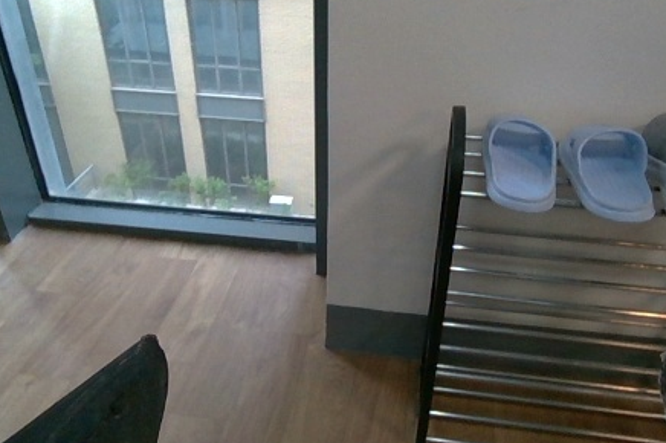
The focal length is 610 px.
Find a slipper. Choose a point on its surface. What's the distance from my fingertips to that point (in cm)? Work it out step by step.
Where the fingertips would meet: pixel (407, 358), depth ~ 10.2 cm
Slipper: pixel (604, 159), depth ~ 77.7 cm
Ahead = object depth - fingertip depth = 77.7 - 10.2 = 67.5 cm
Right of the fingertips ~ 31.1 cm
Down from the fingertips ~ -11.1 cm
Distance = sqrt(ahead**2 + right**2 + down**2) = sqrt(67.5**2 + 31.1**2 + (-11.1)**2) = 75.1 cm
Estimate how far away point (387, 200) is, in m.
0.956
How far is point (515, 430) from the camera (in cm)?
100.4
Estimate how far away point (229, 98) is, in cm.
144.5
